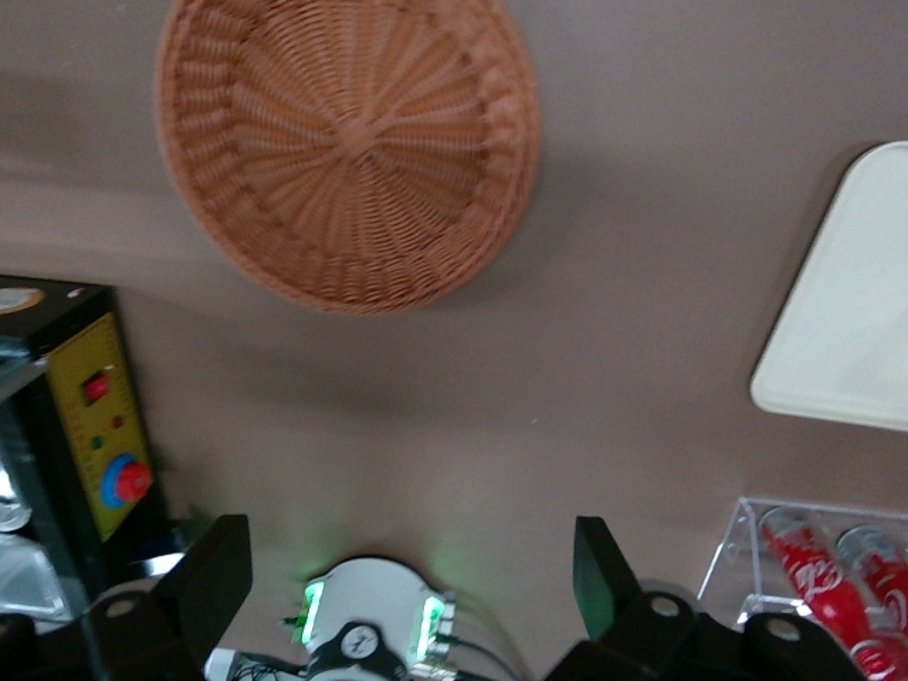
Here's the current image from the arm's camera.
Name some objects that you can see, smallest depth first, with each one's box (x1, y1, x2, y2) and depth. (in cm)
- round wicker basket: [157, 0, 541, 314]; 47.1 cm
- white plastic tray: [751, 142, 908, 430]; 53.3 cm
- black and yellow machine: [0, 275, 170, 621]; 54.1 cm
- red Coca-Cola bottle: [760, 508, 908, 681]; 56.5 cm
- red Coca-Cola bottle: [837, 526, 908, 636]; 61.4 cm
- clear acrylic box: [698, 498, 908, 630]; 68.9 cm

